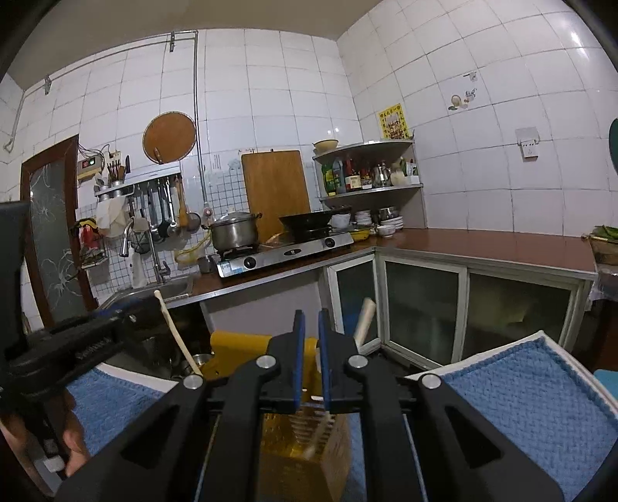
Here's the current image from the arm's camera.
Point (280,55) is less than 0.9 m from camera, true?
No
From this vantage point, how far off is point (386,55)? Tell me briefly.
1.328 m.
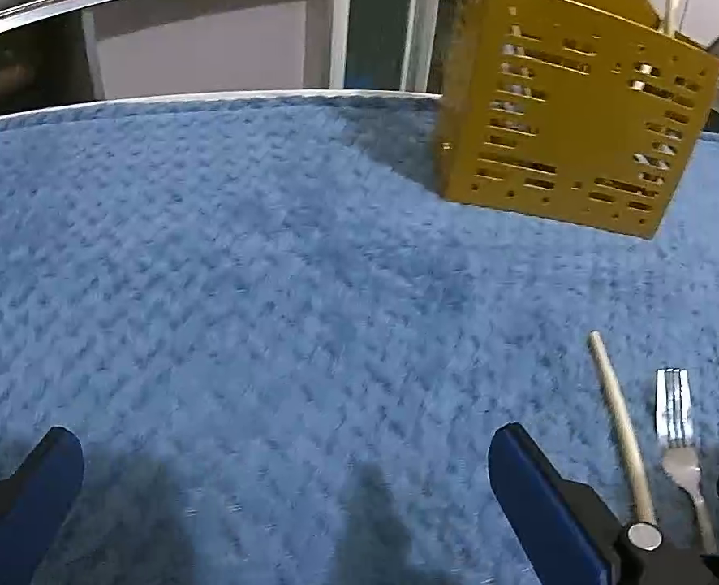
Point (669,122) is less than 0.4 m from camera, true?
Yes
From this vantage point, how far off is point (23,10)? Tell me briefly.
0.612 m.
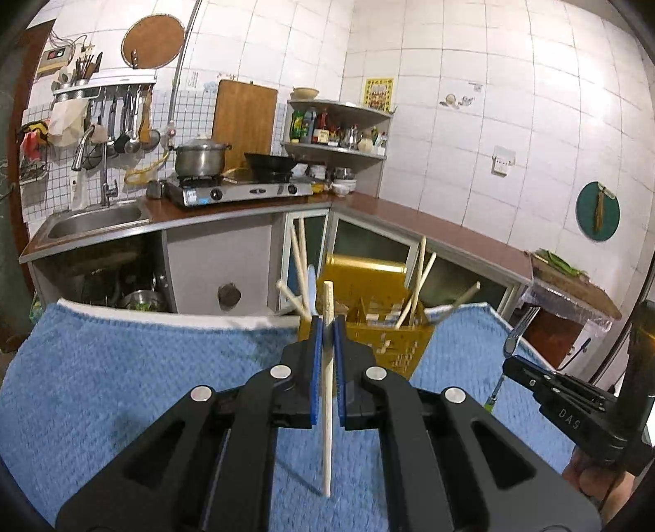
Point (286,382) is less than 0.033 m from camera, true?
No
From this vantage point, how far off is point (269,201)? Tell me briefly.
1.173 m.
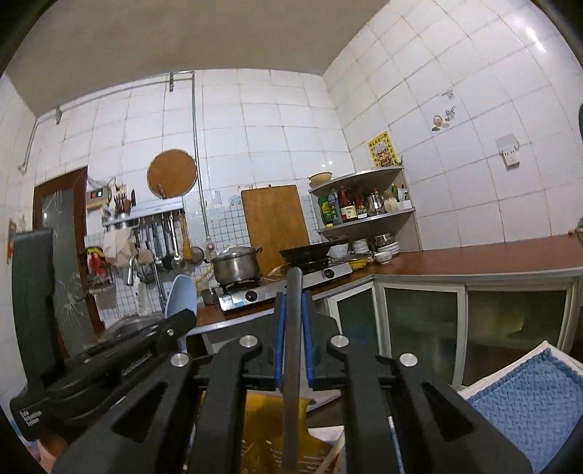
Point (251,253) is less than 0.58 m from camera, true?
No
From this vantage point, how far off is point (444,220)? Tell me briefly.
1.250 m.
